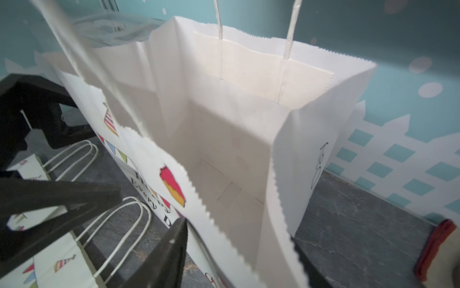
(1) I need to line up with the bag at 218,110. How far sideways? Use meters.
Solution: Left: 0.014 meters
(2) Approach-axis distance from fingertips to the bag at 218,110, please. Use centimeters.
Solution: 15.9 centimeters
